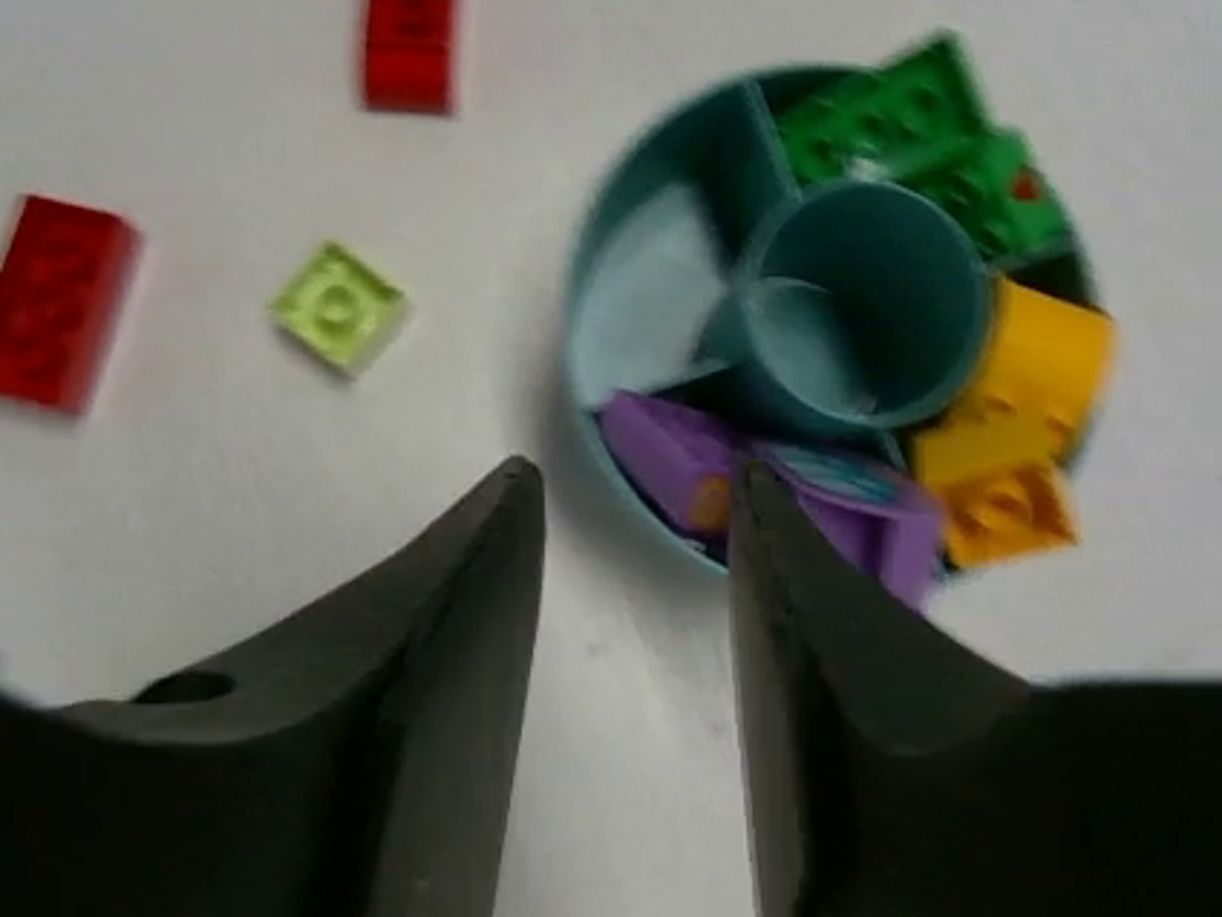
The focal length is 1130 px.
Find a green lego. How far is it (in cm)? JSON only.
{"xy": [332, 307], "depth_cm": 36.6}
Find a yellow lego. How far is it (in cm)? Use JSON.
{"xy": [1044, 364], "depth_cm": 29.1}
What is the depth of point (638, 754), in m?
0.365
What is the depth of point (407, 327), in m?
0.382
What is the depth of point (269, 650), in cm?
8.4
